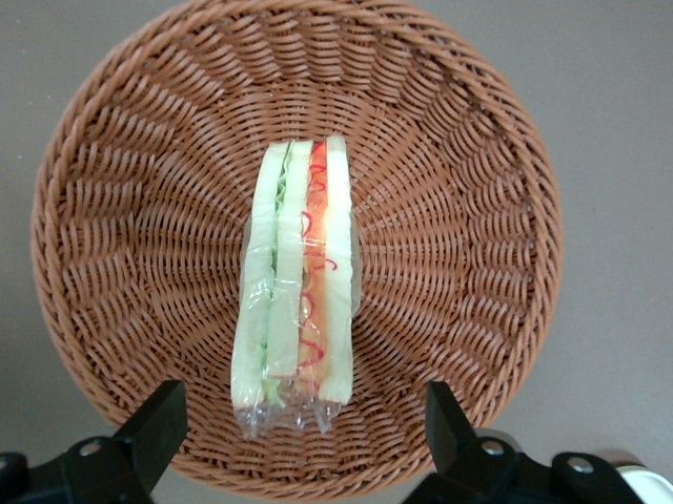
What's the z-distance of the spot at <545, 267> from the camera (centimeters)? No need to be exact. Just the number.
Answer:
23
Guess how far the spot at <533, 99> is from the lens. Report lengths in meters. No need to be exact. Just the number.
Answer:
0.27
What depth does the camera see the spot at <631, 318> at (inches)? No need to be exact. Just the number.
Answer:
12
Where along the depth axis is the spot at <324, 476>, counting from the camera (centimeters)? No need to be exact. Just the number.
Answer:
26
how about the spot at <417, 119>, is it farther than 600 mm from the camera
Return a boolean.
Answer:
False
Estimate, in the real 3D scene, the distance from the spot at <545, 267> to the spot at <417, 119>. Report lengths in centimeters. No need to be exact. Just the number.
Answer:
12
